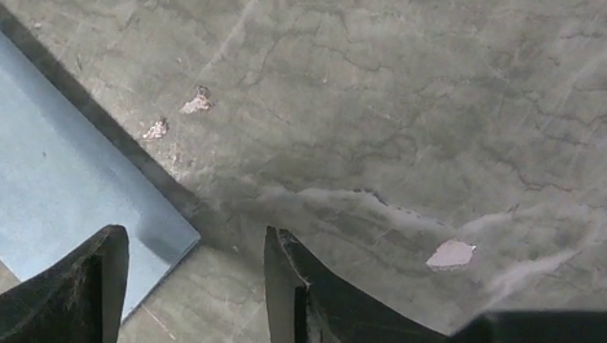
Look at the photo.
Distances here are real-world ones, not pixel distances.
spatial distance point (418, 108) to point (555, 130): 1.2 inches
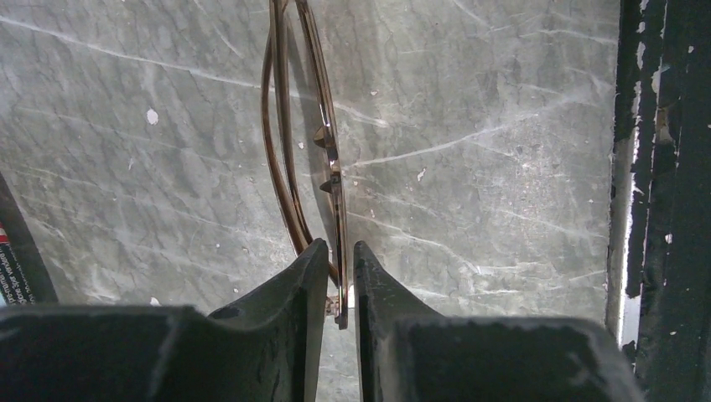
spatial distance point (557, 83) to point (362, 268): 5.0 inches
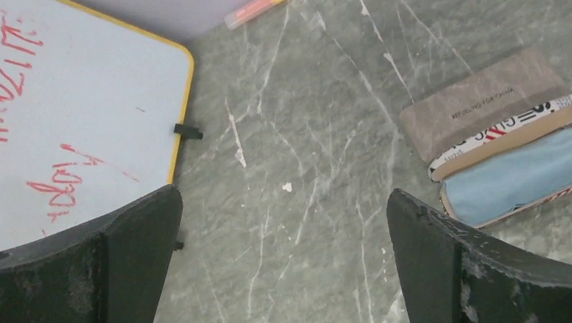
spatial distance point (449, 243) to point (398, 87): 14.9 inches
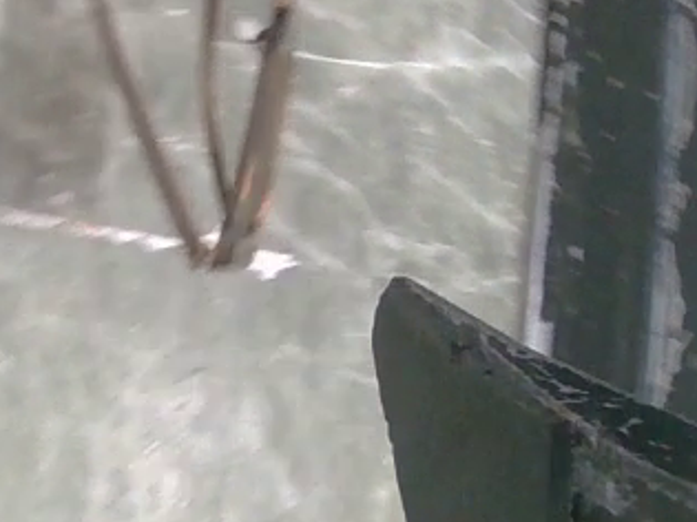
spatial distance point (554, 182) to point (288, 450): 6.4 inches
